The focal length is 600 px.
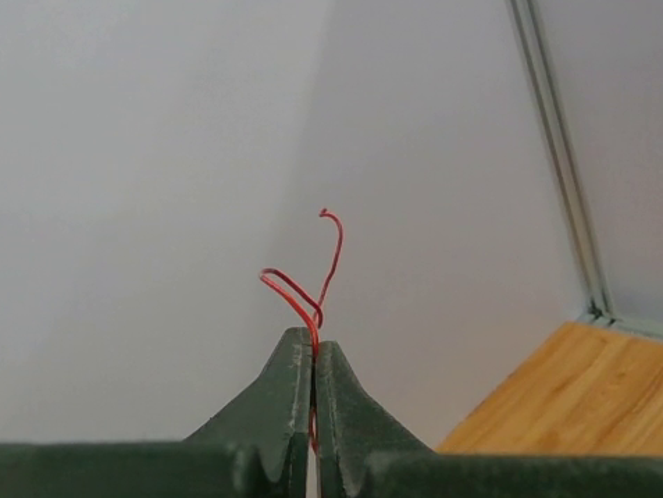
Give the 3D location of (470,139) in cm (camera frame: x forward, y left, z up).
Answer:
(86.7, -19.8, 15.5)

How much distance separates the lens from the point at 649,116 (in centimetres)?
82.5

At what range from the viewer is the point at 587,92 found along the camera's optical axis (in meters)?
0.876

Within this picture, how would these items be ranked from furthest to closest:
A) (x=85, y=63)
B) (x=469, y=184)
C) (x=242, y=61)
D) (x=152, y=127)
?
(x=469, y=184) > (x=242, y=61) > (x=152, y=127) > (x=85, y=63)

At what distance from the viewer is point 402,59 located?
0.783 metres

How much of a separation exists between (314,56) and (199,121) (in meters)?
0.165

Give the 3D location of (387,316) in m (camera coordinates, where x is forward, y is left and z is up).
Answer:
(0.822, -0.076, -0.093)

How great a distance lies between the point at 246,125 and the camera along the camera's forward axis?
67.7 cm

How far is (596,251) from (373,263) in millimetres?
447

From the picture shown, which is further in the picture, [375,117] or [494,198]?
[494,198]

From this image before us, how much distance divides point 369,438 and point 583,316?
3.524ft

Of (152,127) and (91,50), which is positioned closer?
(91,50)

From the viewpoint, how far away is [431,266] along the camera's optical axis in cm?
85.6

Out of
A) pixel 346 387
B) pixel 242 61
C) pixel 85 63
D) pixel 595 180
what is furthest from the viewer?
pixel 595 180

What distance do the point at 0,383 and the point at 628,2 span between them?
0.845m

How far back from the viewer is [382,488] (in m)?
0.036

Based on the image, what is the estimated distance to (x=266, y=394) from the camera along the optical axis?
0.102m

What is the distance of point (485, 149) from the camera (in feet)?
2.905

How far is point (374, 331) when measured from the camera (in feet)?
2.672

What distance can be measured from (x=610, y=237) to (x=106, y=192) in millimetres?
775

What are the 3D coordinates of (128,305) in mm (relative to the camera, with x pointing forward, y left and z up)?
(628, 215, -60)

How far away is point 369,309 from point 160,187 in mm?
323

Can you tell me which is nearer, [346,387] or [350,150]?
[346,387]
